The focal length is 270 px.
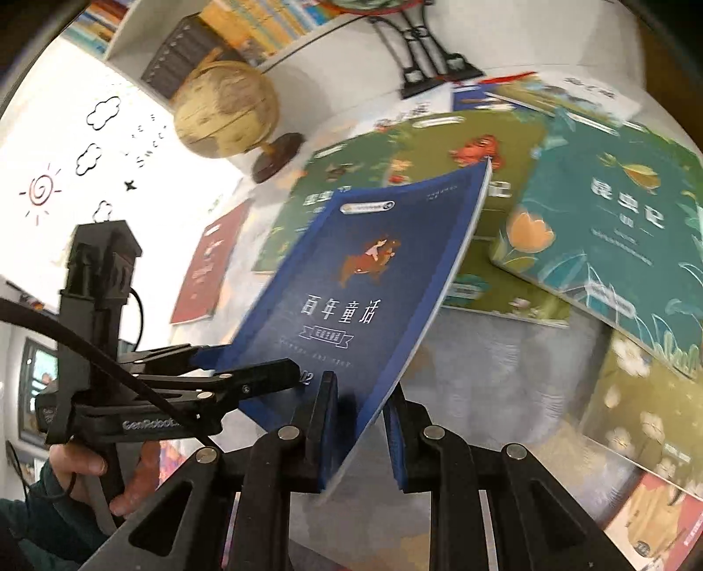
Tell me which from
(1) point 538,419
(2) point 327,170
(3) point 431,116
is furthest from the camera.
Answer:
(2) point 327,170

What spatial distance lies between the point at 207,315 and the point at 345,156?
29.0 centimetres

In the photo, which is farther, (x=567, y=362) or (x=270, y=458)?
(x=567, y=362)

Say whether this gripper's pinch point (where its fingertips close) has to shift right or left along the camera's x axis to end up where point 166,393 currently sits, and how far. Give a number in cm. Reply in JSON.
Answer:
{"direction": "left", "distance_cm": 9.8}

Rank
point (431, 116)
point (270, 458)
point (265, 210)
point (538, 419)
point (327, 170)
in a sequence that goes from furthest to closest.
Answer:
point (265, 210), point (327, 170), point (431, 116), point (538, 419), point (270, 458)

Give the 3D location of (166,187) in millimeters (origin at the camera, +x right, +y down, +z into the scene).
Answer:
(-1166, -751, 1271)

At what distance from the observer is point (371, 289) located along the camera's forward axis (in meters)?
0.139

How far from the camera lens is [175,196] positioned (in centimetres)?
132.2

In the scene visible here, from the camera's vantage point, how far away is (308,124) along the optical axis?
47.5cm

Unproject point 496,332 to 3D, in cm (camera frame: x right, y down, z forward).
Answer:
(9.2, 1.6, 15.5)

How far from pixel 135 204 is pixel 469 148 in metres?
1.739

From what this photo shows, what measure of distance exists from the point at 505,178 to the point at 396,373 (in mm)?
175

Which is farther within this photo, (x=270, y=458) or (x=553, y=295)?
(x=553, y=295)

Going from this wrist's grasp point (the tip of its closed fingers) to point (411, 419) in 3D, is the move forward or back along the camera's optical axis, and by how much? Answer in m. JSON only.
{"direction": "back", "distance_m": 0.045}

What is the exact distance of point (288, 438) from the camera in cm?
7.2

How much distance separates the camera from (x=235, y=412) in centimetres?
25.1

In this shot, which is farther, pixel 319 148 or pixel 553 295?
pixel 319 148

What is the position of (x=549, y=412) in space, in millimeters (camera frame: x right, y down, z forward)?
(115, 61, 118)

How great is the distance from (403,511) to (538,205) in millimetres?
226

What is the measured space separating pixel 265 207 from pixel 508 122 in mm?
353

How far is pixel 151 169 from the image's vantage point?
116.7 centimetres

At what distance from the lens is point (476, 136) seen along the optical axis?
194 mm

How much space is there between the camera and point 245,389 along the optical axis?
0.134 metres

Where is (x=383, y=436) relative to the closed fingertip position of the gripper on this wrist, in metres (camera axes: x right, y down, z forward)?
(0.020, 0.052, 0.039)

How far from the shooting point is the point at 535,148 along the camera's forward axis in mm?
158

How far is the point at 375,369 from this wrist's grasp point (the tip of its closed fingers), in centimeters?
1.7

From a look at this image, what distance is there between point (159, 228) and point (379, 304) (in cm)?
169.6
